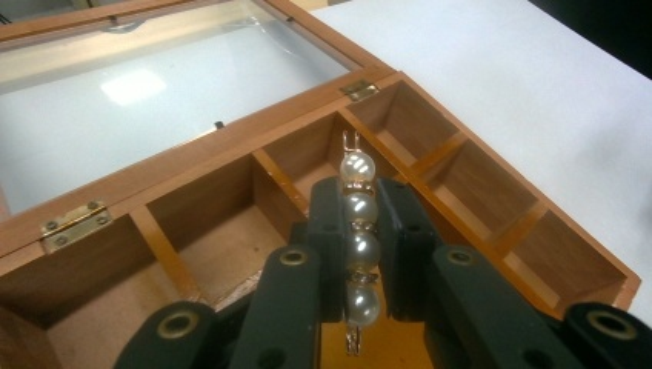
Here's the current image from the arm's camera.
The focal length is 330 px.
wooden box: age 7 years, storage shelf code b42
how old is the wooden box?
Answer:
7 years
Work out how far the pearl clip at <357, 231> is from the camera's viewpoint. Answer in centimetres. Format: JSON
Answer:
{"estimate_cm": 9.1}
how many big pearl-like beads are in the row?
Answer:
there are four big pearl-like beads in the row.
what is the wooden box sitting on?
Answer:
the wooden box is sitting on a white surface that looks like a table.
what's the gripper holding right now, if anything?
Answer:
it's holding a hair clip type thing with a row of pearly beads.
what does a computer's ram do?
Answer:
it temporarily holds the data and programs the computer is using so they can be reached quickly.
